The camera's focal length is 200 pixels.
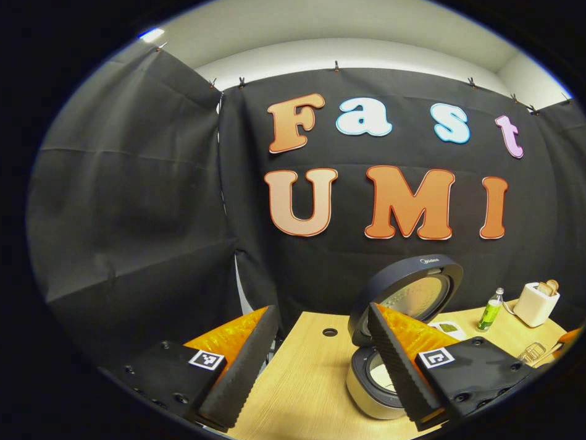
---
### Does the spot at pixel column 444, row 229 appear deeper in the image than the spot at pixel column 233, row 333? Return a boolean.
true

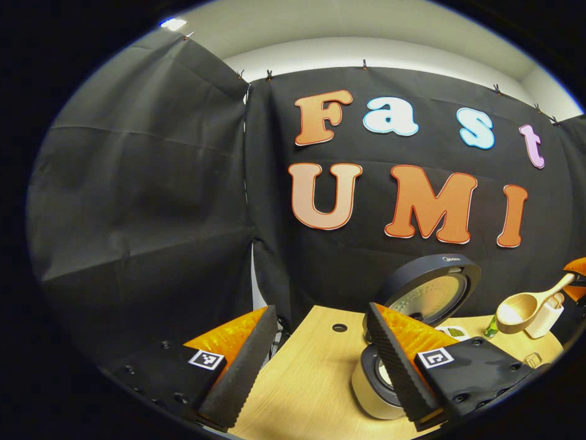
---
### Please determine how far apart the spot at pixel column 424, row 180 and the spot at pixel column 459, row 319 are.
71.8 centimetres

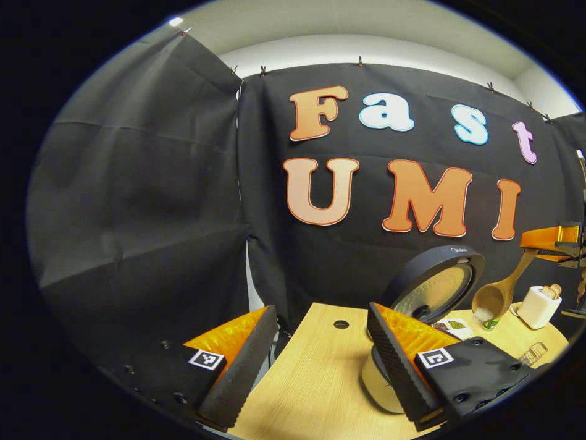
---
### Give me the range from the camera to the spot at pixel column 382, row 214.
72.2 centimetres

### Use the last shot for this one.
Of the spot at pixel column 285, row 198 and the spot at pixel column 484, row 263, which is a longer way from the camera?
the spot at pixel column 285, row 198

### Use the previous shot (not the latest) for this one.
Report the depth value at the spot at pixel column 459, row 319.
52.0 centimetres

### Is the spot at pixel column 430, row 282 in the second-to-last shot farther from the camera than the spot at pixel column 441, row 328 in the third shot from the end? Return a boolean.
false

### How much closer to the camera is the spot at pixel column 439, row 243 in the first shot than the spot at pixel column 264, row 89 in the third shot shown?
23.8 centimetres

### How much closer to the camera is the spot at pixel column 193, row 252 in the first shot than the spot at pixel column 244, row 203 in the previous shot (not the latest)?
27.2 centimetres

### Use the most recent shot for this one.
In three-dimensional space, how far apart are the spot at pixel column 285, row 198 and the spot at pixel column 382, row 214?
45.3 centimetres

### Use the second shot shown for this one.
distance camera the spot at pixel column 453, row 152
56.3 centimetres

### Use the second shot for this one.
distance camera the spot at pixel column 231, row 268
87.4 centimetres

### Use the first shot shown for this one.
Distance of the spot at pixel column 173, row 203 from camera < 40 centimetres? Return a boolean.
false

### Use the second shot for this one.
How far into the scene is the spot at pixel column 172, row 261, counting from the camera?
57.9 centimetres

